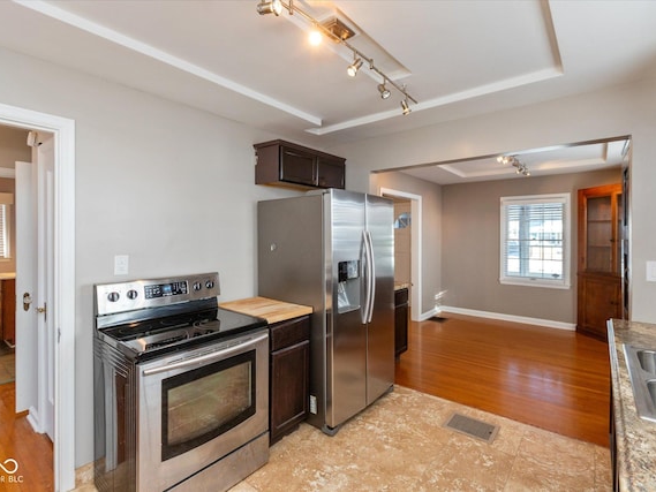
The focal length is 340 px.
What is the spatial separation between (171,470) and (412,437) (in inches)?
62.6

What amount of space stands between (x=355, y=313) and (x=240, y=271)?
1.05 m

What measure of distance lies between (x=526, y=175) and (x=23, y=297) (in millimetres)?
6349

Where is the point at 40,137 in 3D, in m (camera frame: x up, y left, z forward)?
(0.72, 1.91, 2.35)

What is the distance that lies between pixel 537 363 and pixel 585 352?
865 millimetres

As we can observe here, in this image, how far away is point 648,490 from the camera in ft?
2.42

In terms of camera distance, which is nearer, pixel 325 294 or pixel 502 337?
pixel 325 294

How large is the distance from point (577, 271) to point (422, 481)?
4553mm

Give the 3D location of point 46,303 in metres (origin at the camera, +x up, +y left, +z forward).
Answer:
(-0.40, 1.96, 2.45)

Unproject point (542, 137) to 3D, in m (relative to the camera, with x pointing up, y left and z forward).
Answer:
(0.81, -1.61, 2.53)

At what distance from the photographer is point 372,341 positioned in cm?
288

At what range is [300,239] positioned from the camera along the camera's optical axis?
2.65 m

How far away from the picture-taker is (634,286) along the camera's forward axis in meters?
2.16

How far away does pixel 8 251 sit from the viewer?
5310mm

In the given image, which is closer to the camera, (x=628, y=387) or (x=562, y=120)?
(x=628, y=387)

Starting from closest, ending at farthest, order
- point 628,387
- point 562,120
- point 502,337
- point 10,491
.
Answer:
point 628,387, point 10,491, point 562,120, point 502,337

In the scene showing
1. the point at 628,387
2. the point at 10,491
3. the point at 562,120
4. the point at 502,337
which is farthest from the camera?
the point at 502,337

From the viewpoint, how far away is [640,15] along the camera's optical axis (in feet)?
5.02

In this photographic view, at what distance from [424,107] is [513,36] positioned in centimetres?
91

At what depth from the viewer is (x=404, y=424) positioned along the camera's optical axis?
264 centimetres

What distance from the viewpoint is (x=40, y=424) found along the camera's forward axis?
2618 mm

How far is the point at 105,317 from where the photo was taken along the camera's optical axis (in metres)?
2.09

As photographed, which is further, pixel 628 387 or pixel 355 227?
pixel 355 227
